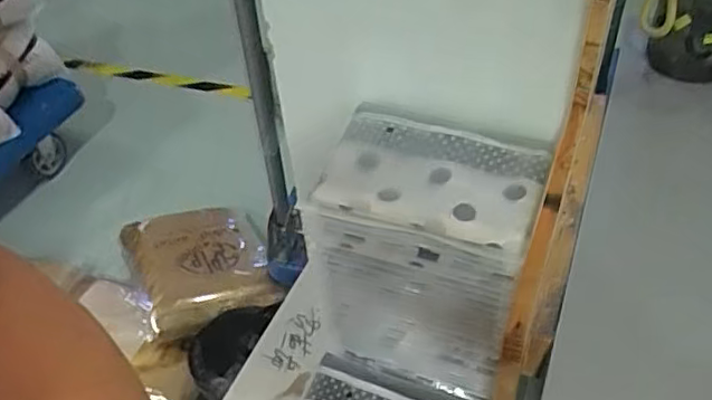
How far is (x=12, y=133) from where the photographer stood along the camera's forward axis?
4.840 ft

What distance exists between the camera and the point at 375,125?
706 mm

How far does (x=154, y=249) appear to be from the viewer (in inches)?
50.96

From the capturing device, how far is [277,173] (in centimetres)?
112.2

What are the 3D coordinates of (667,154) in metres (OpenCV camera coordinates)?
(0.276, -0.040, 0.578)

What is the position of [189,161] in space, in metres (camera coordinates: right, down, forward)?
(-0.401, -0.088, 1.693)

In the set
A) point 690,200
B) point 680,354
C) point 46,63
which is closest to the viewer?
point 680,354

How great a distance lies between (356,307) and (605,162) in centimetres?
30.6

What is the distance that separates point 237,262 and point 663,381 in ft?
2.972

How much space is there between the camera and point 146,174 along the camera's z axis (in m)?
1.694

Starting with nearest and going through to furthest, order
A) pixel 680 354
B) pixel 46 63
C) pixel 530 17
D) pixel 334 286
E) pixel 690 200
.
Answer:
pixel 680 354 → pixel 690 200 → pixel 530 17 → pixel 334 286 → pixel 46 63

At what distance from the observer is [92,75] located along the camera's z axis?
192.2 centimetres

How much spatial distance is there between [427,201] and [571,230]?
6.14 inches

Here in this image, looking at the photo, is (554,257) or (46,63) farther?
(46,63)

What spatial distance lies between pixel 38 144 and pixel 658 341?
1.464 m

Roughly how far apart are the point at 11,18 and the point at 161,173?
1.440 feet

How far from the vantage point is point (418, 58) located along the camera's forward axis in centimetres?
74.7

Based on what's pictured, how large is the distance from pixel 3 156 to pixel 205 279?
65.0cm

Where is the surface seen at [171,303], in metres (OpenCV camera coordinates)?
(-0.320, 0.184, 1.194)

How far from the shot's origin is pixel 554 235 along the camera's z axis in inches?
19.78

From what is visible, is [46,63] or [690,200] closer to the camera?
[690,200]

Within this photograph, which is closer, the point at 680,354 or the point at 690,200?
the point at 680,354

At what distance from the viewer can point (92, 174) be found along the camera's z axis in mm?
1658
